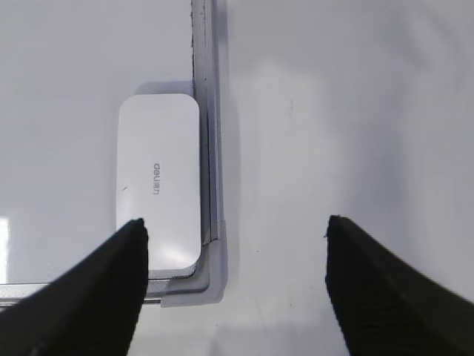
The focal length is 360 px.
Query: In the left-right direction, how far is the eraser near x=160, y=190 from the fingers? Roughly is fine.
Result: Left: 52 mm
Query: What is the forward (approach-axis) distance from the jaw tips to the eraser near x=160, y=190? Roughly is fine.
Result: Roughly 136 mm
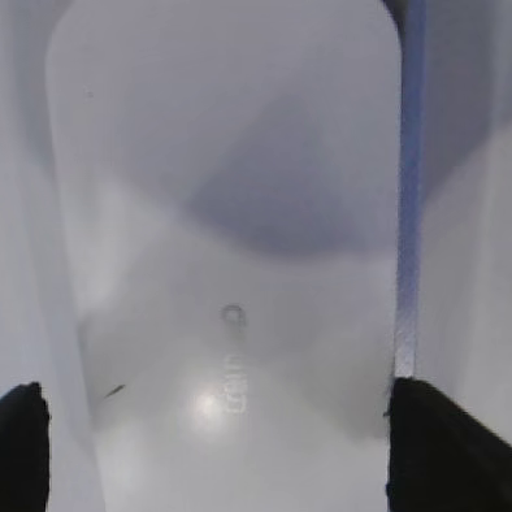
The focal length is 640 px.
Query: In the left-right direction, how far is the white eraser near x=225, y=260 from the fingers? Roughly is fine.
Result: Right: 2 mm
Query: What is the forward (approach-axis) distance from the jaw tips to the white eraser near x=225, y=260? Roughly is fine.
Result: Roughly 8 mm
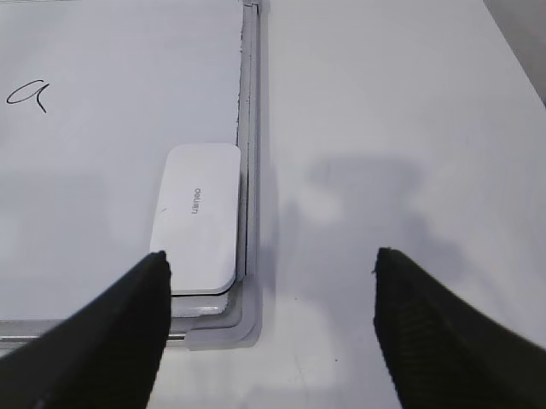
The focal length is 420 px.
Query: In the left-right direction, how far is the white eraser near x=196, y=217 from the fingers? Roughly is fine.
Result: Left: 52 mm
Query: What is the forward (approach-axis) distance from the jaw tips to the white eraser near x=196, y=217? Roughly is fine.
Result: Roughly 173 mm
